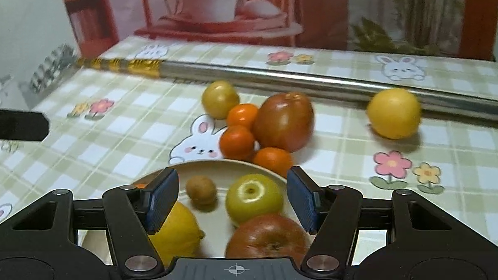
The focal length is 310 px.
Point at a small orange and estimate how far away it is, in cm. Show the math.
Pixel: (236, 140)
Opposite edges: (219, 140), (253, 144)
Size in pixels = sqrt((253 - 219)**2 + (144 - 140)**2) = 34 px
Real size ~ 3.6 cm
Depth = focal length * real size / size in pixels = 310 * 3.6 / 34 = 32.8 cm
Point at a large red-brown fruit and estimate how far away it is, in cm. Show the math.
Pixel: (284, 120)
Opposite edges: (256, 116), (313, 125)
Size in pixels = sqrt((313 - 256)**2 + (125 - 116)**2) = 58 px
Real size ~ 6.0 cm
Depth = focal length * real size / size in pixels = 310 * 6.0 / 58 = 32.1 cm
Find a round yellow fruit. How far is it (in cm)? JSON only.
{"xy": [392, 111], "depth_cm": 29.6}
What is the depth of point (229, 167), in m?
0.29
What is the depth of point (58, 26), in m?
1.22
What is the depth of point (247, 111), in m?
0.35
